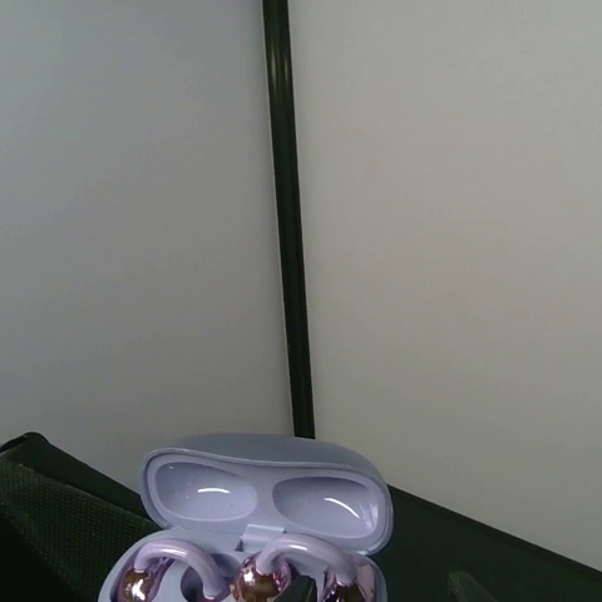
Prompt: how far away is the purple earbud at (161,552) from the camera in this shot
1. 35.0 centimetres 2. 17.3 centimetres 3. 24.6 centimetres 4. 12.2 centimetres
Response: 4

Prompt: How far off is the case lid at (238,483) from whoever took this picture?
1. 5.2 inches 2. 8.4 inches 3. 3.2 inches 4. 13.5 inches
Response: 1

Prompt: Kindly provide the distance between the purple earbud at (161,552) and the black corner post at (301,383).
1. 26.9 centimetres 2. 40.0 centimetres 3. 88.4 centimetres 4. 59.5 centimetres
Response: 3

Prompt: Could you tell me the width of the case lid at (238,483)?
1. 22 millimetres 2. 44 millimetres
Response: 1

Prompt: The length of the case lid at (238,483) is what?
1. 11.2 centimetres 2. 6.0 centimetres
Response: 2

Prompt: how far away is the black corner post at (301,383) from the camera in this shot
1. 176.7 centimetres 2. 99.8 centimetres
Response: 2

